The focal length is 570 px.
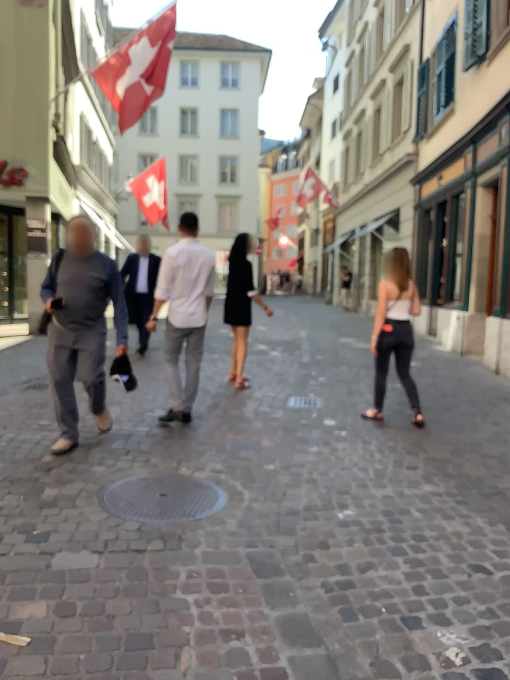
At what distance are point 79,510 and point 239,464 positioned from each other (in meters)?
1.18

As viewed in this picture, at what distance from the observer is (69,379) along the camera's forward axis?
4.01 m

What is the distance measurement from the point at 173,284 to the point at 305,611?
9.96 ft

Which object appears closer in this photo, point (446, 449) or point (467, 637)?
point (467, 637)

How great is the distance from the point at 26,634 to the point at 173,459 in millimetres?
1956

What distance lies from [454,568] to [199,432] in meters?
2.44

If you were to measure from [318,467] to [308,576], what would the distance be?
1389 millimetres

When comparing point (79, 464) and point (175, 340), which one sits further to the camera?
point (175, 340)

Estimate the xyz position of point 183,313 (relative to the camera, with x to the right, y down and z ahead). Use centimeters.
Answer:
(-60, -20, 472)

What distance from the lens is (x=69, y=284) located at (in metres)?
3.96

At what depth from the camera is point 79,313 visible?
3.98 m

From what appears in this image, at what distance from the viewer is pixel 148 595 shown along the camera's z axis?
2.28m

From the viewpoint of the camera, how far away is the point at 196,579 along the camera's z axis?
7.93ft

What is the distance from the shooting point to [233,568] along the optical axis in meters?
2.52

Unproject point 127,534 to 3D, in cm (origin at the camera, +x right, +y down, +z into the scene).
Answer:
(-63, 96, 279)

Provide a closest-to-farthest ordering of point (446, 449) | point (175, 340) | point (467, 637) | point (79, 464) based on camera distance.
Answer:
point (467, 637) < point (79, 464) < point (446, 449) < point (175, 340)

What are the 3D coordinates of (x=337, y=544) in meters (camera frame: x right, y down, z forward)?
(0.40, 1.01, 2.78)

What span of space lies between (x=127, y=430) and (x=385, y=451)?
2.00 m

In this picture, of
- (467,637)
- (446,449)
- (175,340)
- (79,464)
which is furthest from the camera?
(175,340)

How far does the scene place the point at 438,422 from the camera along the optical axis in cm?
497

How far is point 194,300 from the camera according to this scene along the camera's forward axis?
4.70 metres

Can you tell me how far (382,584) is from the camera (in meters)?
2.44
